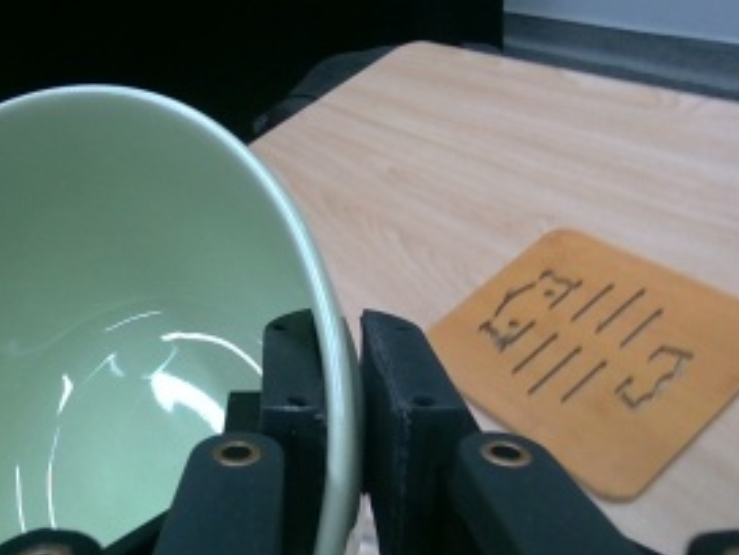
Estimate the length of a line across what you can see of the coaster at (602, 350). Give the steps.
Actual span ≈ 14.4 cm
Edge pixels: (520, 256), (701, 432)
Apparent span = √((701 - 520)² + (432 - 256)²) = 252 px
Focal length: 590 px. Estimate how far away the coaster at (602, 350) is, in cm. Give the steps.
Depth = focal length × actual span / apparent span = 590 × 14.4 / 252 = 33.7 cm
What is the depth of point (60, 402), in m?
0.18
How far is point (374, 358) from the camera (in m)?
0.09
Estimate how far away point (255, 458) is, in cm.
6.8
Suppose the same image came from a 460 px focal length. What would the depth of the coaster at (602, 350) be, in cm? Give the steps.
Depth = focal length × actual span / apparent span = 460 × 14.4 / 252 = 26.3 cm
